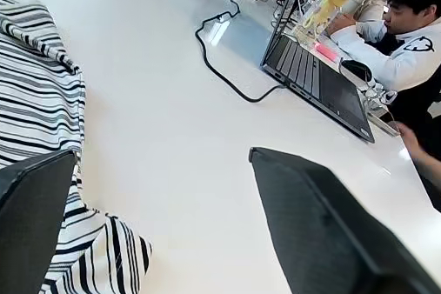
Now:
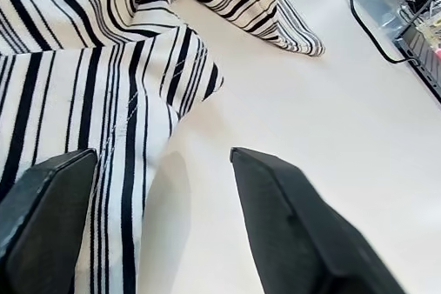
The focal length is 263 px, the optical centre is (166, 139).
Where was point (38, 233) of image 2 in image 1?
on the gripper
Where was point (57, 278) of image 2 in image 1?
on the gripper
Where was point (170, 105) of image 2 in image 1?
moved
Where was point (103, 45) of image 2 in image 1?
moved
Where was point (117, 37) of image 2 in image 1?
moved
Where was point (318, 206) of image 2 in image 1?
on the gripper
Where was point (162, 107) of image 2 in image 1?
moved
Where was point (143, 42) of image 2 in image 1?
moved
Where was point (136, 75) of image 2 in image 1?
moved
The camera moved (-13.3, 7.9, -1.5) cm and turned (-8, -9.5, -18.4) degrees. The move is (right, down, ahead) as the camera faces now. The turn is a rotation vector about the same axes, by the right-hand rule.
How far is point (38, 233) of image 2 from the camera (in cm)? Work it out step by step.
In image 1: it moves with the camera, so can't triangulate
Depth ~ 6.1 cm
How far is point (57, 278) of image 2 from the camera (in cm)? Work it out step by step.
In image 1: it moves with the camera, so can't triangulate
Depth ~ 7.0 cm
